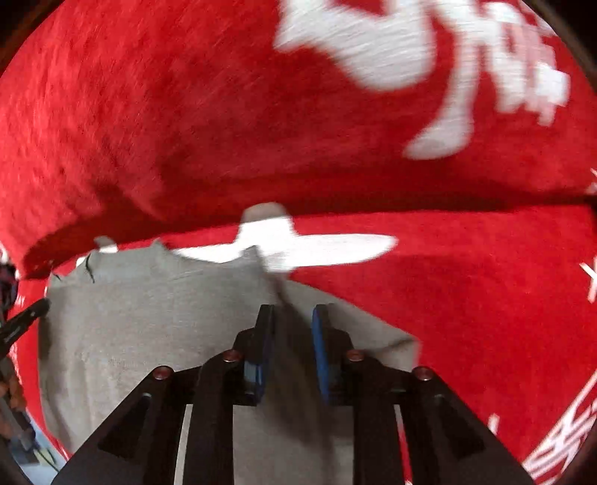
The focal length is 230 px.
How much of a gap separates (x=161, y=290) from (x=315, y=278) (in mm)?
139

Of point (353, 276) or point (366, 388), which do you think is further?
point (353, 276)

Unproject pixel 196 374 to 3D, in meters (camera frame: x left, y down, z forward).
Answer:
(0.039, 0.048, 0.076)

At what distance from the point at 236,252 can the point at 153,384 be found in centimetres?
13.5

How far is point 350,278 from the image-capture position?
0.172m

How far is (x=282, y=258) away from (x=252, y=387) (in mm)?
117

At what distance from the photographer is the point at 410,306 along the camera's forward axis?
15.6cm

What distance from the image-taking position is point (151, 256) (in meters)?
0.197

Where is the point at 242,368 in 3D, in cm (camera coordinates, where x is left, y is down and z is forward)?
(2.0, 4.5, 8.0)

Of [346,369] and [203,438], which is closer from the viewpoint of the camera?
[203,438]

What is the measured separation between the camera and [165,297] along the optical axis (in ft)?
0.588

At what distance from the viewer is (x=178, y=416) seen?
0.060 meters

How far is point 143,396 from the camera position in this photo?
0.184ft

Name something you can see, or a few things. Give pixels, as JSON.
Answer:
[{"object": "red cloth", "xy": [187, 112]}]

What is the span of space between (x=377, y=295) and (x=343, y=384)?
101mm

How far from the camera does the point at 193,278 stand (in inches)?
7.19

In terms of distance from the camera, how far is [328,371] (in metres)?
0.080

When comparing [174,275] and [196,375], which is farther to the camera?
[174,275]
